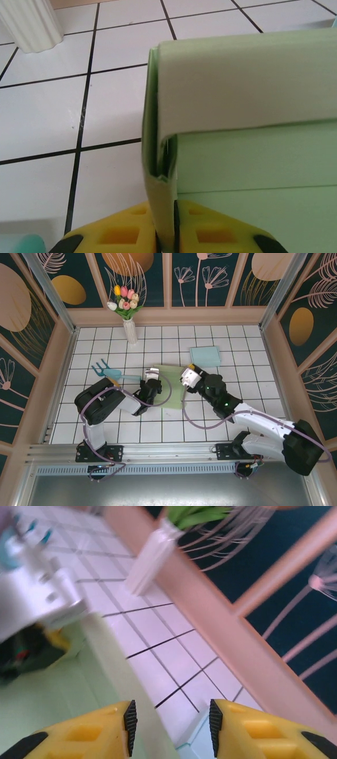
- Depth to pixel (235, 13), please. In inches, please.
- 11.9 inches
- Depth to the box seen at (252, 87), please. In inches, please.
- 2.1 inches
- Depth to pixel (315, 18), please. In inches, please.
- 10.9 inches
- Depth to pixel (67, 222), please. In inches, please.
- 5.3 inches
